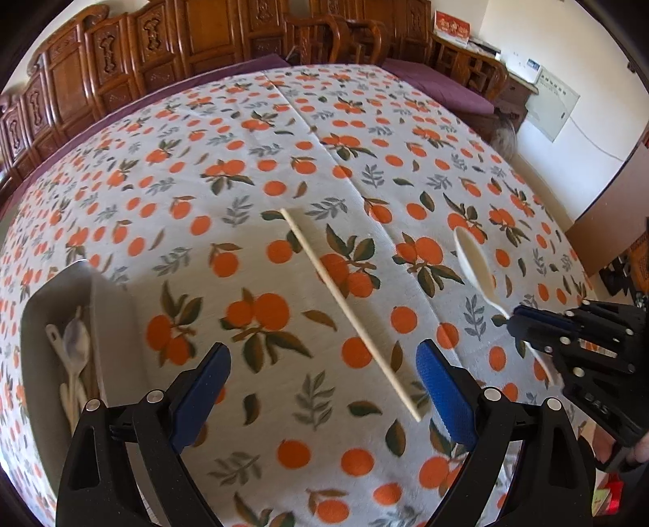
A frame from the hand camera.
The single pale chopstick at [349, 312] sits 6.7 inches from the camera.
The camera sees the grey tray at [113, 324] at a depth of 4.7 inches.
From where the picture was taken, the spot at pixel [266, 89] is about 13.4 inches away.
